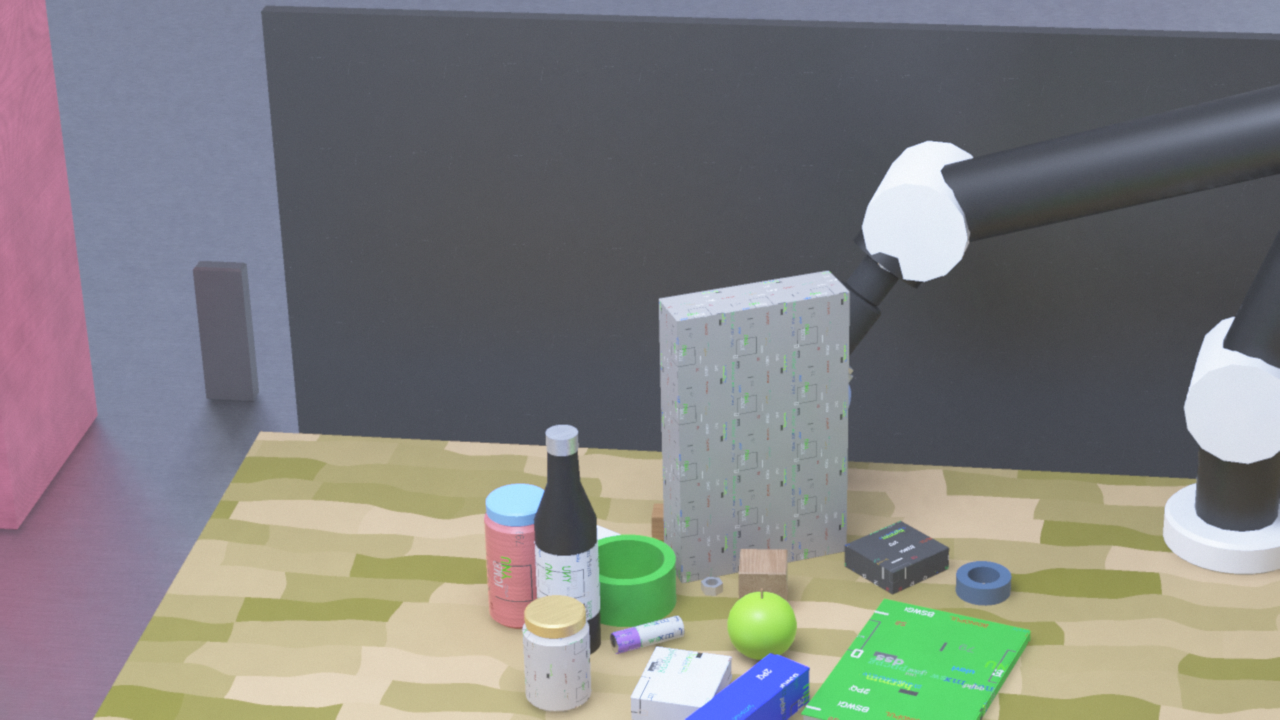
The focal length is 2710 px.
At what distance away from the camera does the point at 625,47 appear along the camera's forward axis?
2.964 meters

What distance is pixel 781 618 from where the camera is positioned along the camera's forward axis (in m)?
2.568

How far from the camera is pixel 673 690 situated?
250.7cm

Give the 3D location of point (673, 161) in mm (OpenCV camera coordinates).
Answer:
(37, -221, 3016)

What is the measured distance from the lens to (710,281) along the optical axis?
121.05 inches

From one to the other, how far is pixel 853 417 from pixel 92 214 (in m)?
2.460

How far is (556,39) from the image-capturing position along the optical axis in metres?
2.972

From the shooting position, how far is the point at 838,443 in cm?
271.5

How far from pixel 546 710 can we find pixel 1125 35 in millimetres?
966

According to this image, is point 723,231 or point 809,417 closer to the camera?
point 809,417

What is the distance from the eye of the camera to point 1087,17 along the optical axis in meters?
6.060

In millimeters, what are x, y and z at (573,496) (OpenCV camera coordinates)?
(-62, 128, 2542)

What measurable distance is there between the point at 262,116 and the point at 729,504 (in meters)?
3.124

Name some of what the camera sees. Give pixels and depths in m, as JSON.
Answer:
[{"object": "nut", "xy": [712, 586], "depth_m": 2.700}, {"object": "battery", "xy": [647, 634], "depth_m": 2.611}]

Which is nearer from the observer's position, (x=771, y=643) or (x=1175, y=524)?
(x=771, y=643)

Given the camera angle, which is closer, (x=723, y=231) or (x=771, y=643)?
(x=771, y=643)

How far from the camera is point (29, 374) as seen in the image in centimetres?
412.1

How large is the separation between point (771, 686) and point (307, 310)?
924 millimetres
